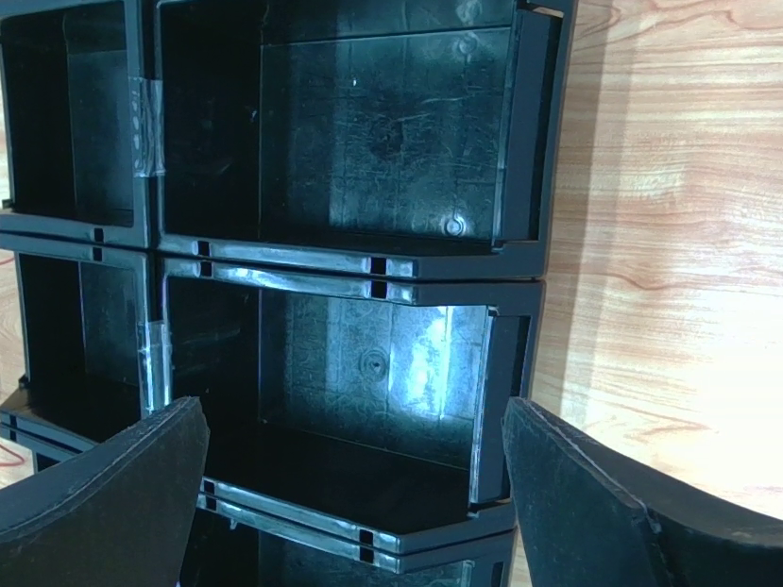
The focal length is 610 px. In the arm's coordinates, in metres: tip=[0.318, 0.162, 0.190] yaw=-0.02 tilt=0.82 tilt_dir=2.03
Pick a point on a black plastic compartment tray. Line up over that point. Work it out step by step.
Black plastic compartment tray: pixel (360, 124)
Where the gripper would land: (488, 328)
Gap right in the image: about -0.079 m
Gap up in the image: about 0.096 m
Image right, in the arm's axes = (cos(yaw), sin(yaw)) = (cos(-0.02), sin(-0.02)) = (1.000, -0.020)
Image up, in the arm's axes = (-sin(yaw), cos(yaw)) = (0.020, 1.000)
Move = gap right * image right + gap up * image up = -0.079 * (1.000, -0.020) + 0.096 * (0.020, 1.000) = (-0.077, 0.098) m
New position = tip + move = (0.318, 0.162) + (-0.077, 0.098) = (0.241, 0.260) m
Distance to move = sqrt((-0.077)^2 + 0.098^2) = 0.125 m
Lined up before moving (within 0.02 m)? 0.125 >= 0.02, so no
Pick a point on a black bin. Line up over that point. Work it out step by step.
Black bin: pixel (351, 374)
Where the gripper would land: (488, 328)
Gap right in the image: about -0.088 m
Gap up in the image: about -0.039 m
Image right, in the arm's axes = (cos(yaw), sin(yaw)) = (cos(-0.02), sin(-0.02)) = (1.000, -0.020)
Image up, in the arm's axes = (-sin(yaw), cos(yaw)) = (0.020, 1.000)
Move = gap right * image right + gap up * image up = -0.088 * (1.000, -0.020) + (-0.039) * (0.020, 1.000) = (-0.089, -0.037) m
New position = tip + move = (0.318, 0.162) + (-0.089, -0.037) = (0.229, 0.125) m
Distance to move = sqrt((-0.089)^2 + (-0.037)^2) = 0.096 m
Lined up before moving (within 0.02 m)? 0.096 >= 0.02, so no
